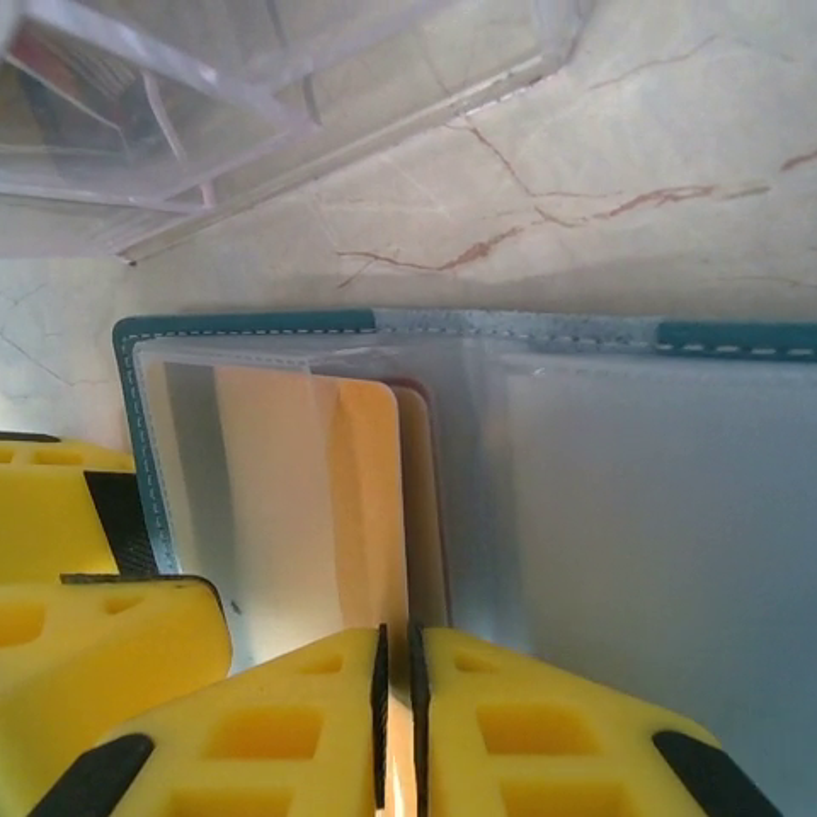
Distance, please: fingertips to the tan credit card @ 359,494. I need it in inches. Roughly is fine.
1in.
